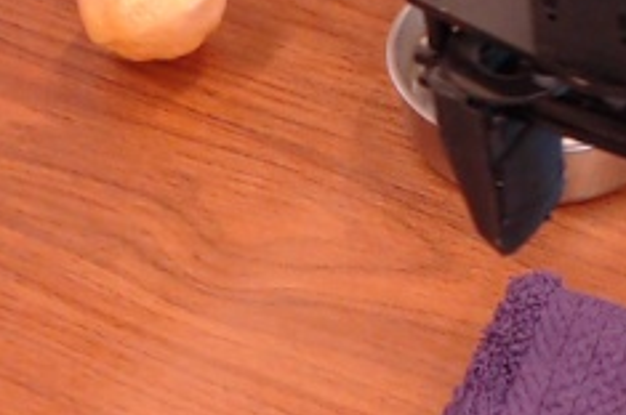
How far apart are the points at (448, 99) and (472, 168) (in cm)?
2.0
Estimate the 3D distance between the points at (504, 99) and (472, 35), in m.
0.01
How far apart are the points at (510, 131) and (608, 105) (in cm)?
2.7
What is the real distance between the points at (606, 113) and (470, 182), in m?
0.04
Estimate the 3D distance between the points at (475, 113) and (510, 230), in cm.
3.8
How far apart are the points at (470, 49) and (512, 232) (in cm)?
4.9
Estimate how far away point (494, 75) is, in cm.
34.3
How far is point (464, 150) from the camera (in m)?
0.35
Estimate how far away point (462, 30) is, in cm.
34.3
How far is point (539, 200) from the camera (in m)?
0.38
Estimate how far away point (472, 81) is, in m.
0.34
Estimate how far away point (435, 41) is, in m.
0.35
